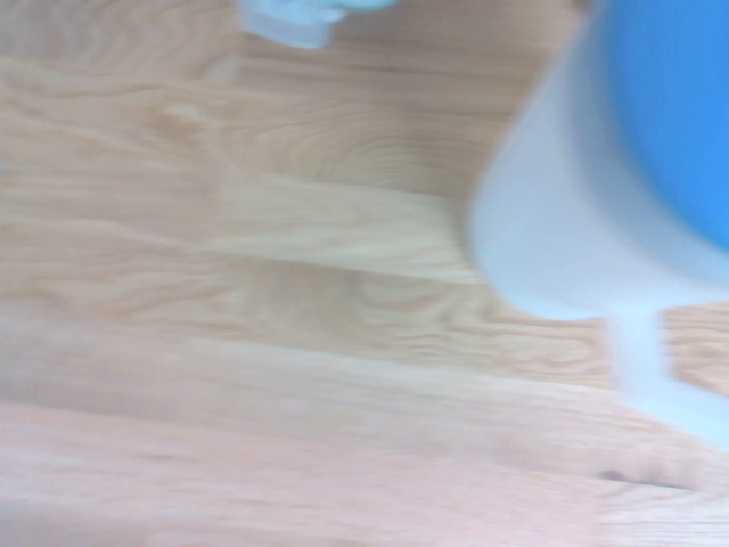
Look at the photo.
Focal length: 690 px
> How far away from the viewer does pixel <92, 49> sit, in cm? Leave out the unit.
42.2
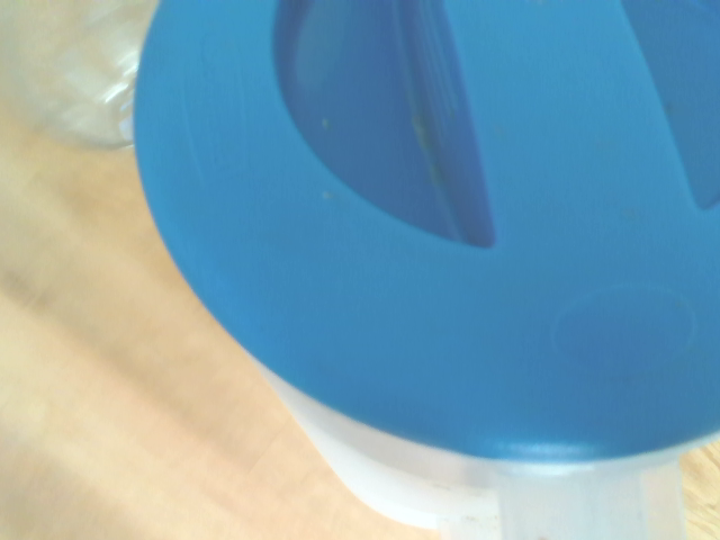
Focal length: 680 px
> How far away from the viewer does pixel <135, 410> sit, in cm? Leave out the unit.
39.4
